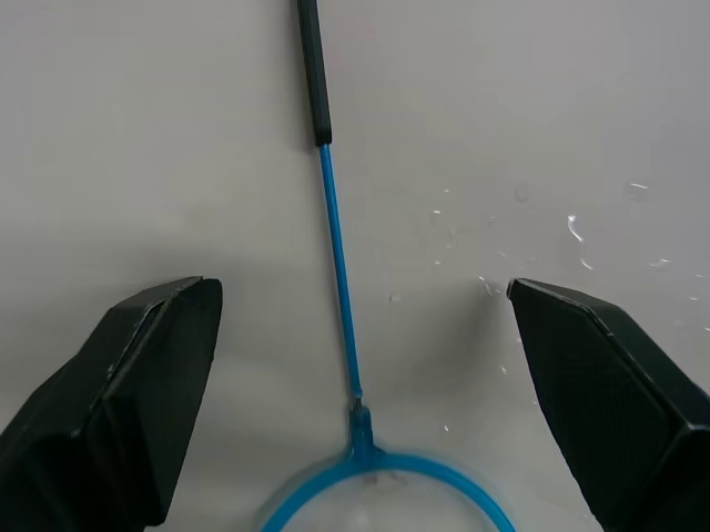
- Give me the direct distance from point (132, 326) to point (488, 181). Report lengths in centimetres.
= 8.3
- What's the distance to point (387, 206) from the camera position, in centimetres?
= 10.4
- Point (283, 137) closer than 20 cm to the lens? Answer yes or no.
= Yes
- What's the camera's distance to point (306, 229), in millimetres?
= 102
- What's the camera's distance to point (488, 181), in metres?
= 0.106
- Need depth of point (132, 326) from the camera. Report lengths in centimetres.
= 6.6
